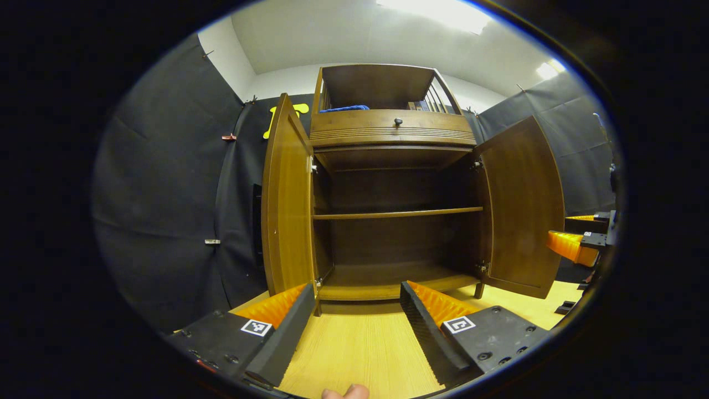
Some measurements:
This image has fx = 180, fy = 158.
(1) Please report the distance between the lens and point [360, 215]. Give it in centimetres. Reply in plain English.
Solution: The distance from the camera to point [360, 215] is 48.8 cm.
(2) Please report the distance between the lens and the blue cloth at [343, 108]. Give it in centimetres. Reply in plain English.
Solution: The distance from the camera to the blue cloth at [343, 108] is 59.7 cm.
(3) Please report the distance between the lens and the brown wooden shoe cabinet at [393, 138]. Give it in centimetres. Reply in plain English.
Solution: The distance from the camera to the brown wooden shoe cabinet at [393, 138] is 52.2 cm.
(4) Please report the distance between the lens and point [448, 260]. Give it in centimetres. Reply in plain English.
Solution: The distance from the camera to point [448, 260] is 74.7 cm.
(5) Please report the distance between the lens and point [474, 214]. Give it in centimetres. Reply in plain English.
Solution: The distance from the camera to point [474, 214] is 52.6 cm.
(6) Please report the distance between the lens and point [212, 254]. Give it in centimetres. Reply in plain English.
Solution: The distance from the camera to point [212, 254] is 72.4 cm.
